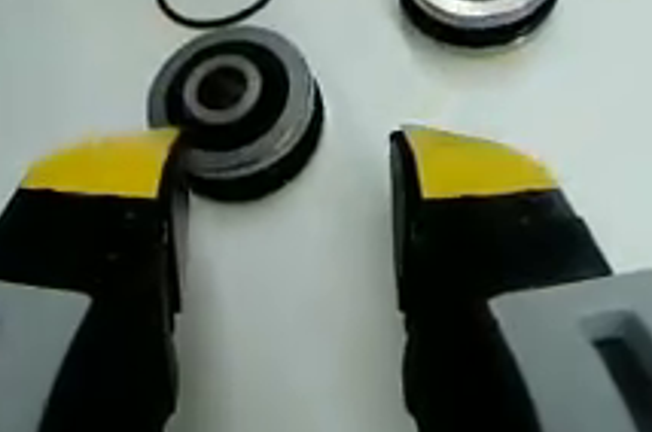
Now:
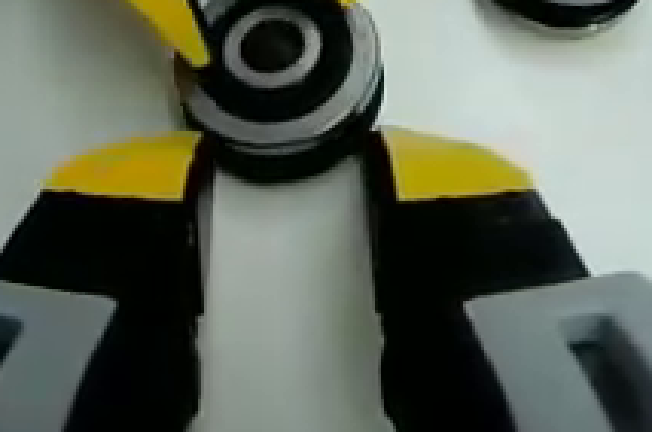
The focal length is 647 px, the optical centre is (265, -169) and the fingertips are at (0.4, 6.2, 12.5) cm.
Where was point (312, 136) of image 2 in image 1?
[259, 159]
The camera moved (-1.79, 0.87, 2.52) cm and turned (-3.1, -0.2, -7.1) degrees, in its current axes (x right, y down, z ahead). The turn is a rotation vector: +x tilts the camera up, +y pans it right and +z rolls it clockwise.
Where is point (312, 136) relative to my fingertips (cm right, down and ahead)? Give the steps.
Same point in image 1: (259, 159)
Lens distortion: too large to triangulate
Depth by eye: about 10.9 cm
Right of the camera: about 0.9 cm
Down from the camera: about 5.6 cm
From the fingertips = (right, down, depth) - fingertips = (0.9, 5.6, 10.9) - (0.4, 6.2, 12.5) = (0.5, -0.6, -1.6) cm
Would the fingertips close on that exact spot? yes
